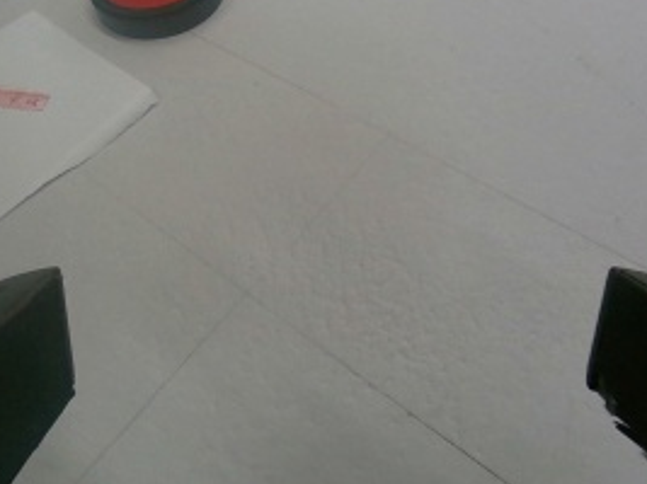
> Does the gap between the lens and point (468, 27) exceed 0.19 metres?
yep
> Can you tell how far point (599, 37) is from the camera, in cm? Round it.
approx. 25 centimetres
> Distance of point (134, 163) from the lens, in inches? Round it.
approx. 9 inches
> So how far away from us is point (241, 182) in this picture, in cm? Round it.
approx. 21 centimetres
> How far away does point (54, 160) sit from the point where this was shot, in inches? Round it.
approx. 9 inches
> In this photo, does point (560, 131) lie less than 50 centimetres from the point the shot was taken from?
yep
